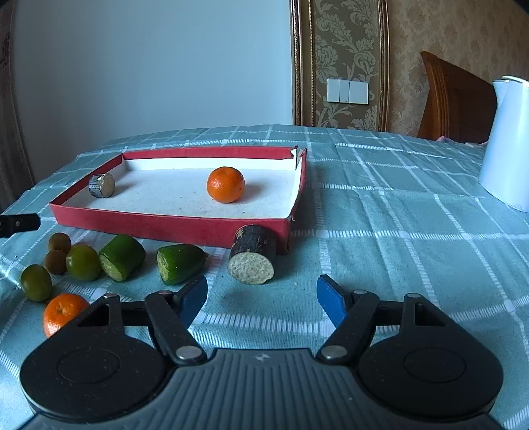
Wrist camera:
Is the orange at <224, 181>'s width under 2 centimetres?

no

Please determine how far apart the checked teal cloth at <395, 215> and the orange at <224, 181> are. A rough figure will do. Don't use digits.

twenty centimetres

